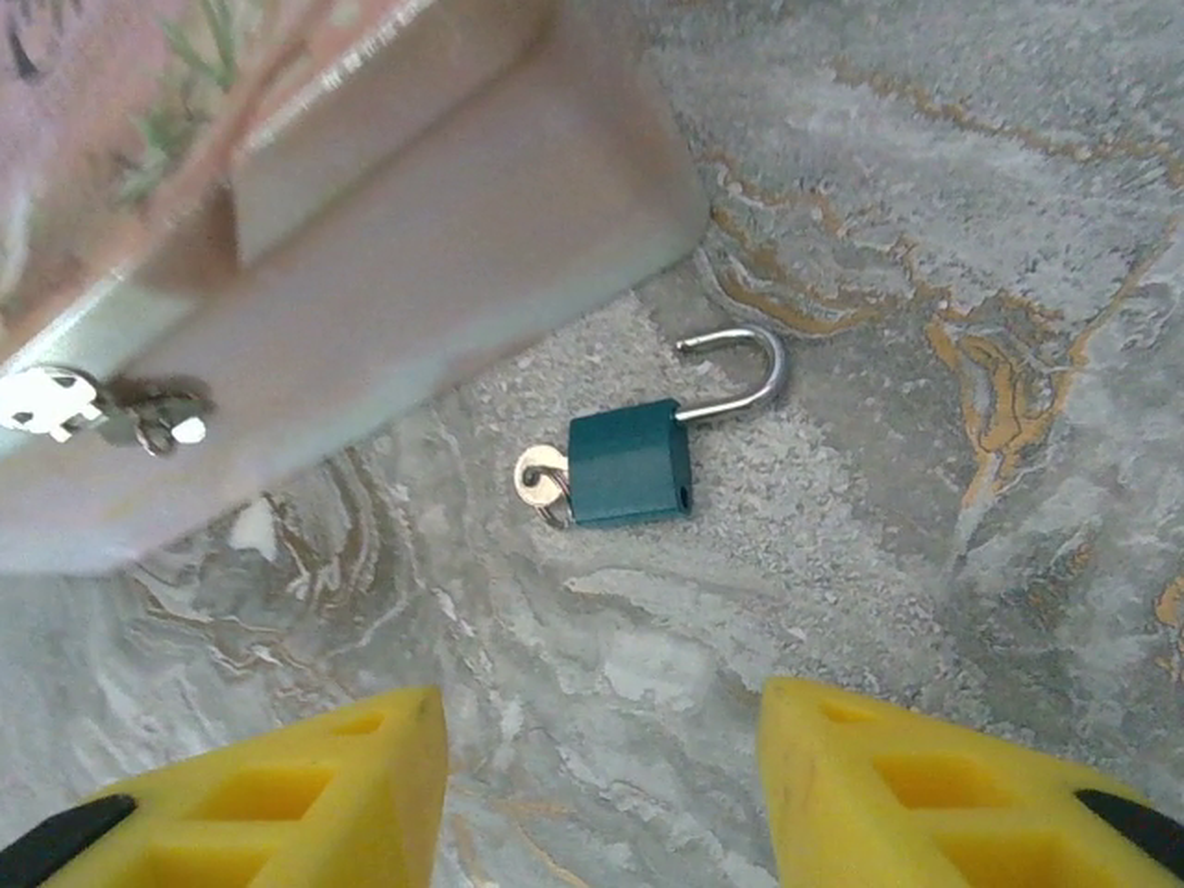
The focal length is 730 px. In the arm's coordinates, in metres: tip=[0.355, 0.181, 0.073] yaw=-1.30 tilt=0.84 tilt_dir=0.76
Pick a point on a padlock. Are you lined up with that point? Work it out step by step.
Padlock: pixel (622, 472)
Where the gripper would land if lowered straight down: (737, 692)
Offset right in the picture ~ -0.018 m
Offset up in the picture ~ 0.044 m
Picture right, in the arm's axes = (cos(yaw), sin(yaw)) = (cos(-1.30), sin(-1.30)) = (0.267, -0.964)
Picture up, in the arm's axes = (-sin(yaw), cos(yaw)) = (0.964, 0.267)
Move = offset right * picture right + offset up * picture up = -0.018 * (0.267, -0.964) + 0.044 * (0.964, 0.267) = (0.038, 0.029) m
New position = tip + move = (0.355, 0.181) + (0.038, 0.029) = (0.393, 0.210) m
Length of the move = sqrt(0.038**2 + 0.029**2) = 0.048 m
Lined up (within 0.02 m)? 0.048 >= 0.02, so no
